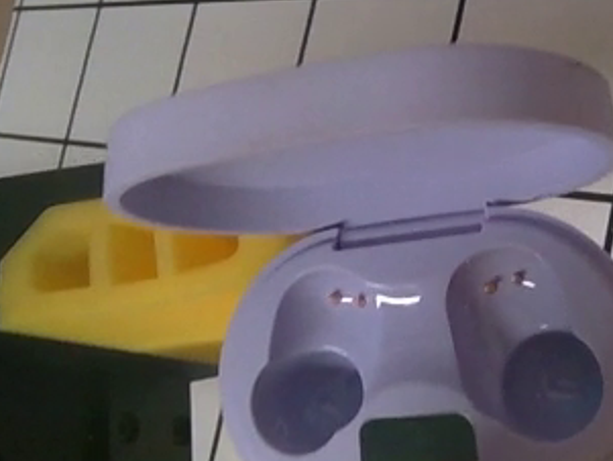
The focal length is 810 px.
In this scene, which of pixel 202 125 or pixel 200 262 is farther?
pixel 200 262

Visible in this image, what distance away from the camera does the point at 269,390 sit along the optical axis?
114mm

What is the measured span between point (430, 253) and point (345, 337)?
0.018 metres

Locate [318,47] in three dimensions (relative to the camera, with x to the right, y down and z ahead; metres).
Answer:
(0.008, -0.103, 0.462)

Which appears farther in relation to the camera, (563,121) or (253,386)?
(253,386)

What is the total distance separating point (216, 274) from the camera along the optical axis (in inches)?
4.90

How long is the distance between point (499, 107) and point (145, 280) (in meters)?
0.072

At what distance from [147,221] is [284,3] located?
405 mm

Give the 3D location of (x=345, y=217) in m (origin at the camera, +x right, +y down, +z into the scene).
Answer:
(0.006, -0.002, 0.113)

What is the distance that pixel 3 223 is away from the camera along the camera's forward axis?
0.449 feet

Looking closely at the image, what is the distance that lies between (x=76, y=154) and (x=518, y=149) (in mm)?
523

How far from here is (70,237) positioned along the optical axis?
133 millimetres

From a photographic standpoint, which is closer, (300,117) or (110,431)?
(300,117)

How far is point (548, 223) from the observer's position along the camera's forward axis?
3.91 inches

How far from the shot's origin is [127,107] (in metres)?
0.560

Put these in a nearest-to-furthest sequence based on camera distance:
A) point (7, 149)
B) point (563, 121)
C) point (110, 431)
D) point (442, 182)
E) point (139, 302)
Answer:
point (563, 121)
point (442, 182)
point (139, 302)
point (110, 431)
point (7, 149)

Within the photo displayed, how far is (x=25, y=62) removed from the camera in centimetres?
64.8

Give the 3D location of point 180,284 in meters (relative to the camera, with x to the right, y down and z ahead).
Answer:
(-0.019, 0.008, 0.126)

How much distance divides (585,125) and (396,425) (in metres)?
0.047

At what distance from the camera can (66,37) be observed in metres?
0.620

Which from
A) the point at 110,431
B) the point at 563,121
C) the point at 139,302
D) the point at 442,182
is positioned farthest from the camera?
the point at 110,431

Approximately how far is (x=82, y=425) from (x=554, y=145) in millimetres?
112

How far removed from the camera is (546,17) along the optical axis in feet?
1.222
